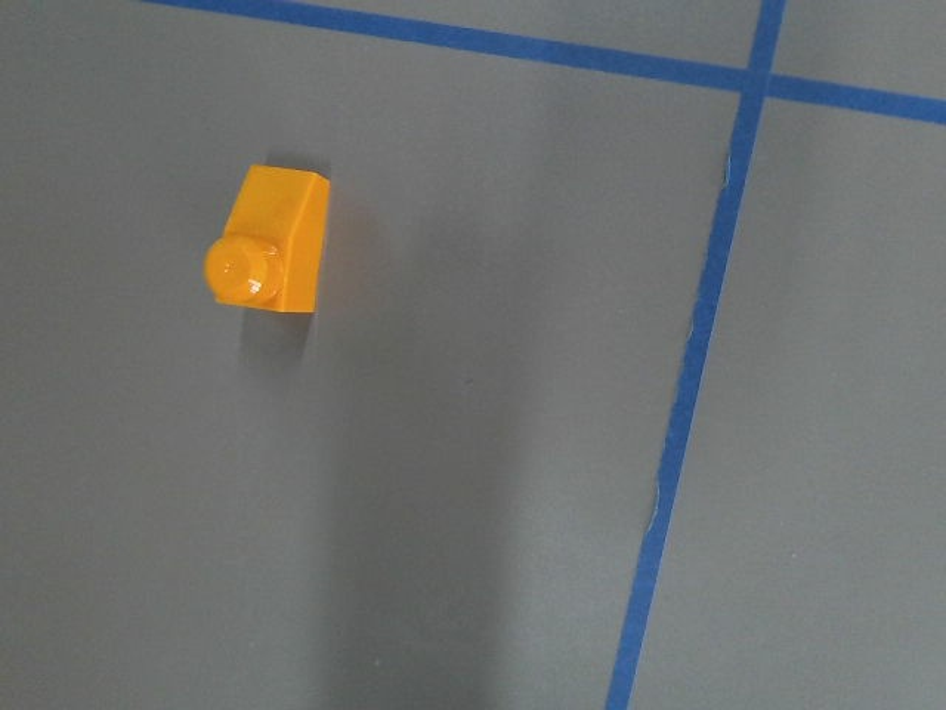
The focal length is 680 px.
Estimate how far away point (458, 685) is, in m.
0.329
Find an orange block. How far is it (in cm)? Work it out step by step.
Location: (263, 262)
Endpoints: (223, 232), (323, 245)
Apparent span = √((323 - 223)² + (245 - 232)²) = 101 px
Real span ≈ 4.5 cm
Distance = focal length · real span / apparent span = 680 · 4.5 / 101 = 30.3 cm
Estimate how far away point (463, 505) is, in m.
0.323
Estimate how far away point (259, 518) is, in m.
0.335
